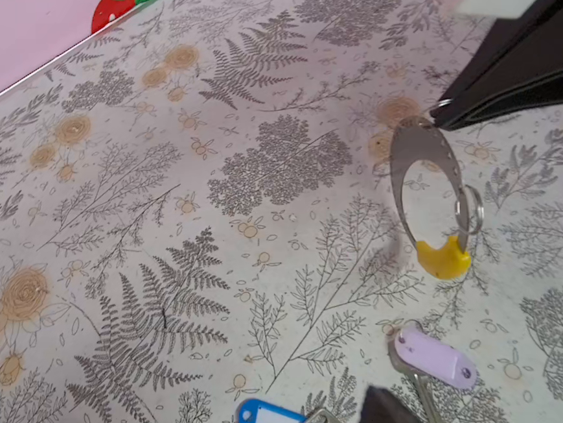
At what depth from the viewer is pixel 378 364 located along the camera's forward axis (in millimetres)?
323

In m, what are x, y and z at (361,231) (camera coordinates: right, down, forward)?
(0.058, 0.013, 0.372)

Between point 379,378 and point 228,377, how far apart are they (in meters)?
0.099

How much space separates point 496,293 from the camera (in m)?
0.350

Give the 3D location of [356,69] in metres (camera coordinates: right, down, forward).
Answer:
(0.071, -0.137, 0.462)

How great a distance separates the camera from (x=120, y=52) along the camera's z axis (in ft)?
1.592

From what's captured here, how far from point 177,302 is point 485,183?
26.2 cm

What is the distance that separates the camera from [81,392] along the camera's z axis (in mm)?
303

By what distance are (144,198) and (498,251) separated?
28.1 centimetres

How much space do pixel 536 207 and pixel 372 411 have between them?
337mm

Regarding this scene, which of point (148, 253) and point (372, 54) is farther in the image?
point (372, 54)

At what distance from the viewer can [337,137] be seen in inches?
16.48

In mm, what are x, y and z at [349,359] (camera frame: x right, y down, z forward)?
(40, 92, 323)

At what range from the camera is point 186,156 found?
40.7 centimetres

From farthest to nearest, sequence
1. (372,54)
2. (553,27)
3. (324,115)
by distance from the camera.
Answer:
(372,54) > (324,115) > (553,27)

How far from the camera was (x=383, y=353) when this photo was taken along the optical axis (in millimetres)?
327

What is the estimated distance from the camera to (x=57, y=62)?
0.482m

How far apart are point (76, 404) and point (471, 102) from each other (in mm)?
303

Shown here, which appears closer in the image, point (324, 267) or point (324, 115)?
point (324, 267)

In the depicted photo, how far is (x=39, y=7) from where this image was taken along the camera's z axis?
0.459 metres

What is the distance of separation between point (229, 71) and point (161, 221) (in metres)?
0.186

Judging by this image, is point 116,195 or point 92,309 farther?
point 116,195

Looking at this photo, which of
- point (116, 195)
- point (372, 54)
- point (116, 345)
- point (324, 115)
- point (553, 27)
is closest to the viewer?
point (553, 27)
